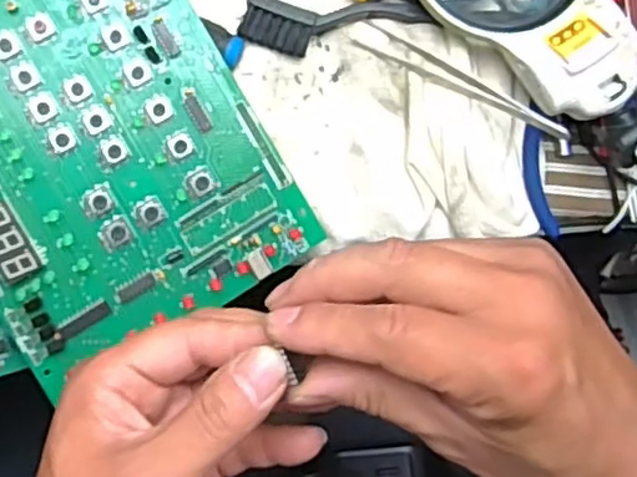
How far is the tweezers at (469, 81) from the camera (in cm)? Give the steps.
Edge pixels: (368, 24), (568, 132)
True size parallel to the image plane ≈ 12.3 cm
Size in pixels = √((568 - 368)² + (132 - 24)²) = 227 px
Focal length ≈ 770 px
Depth = focal length × true size / size in pixels = 770 × 12.3 / 227 = 41.7 cm
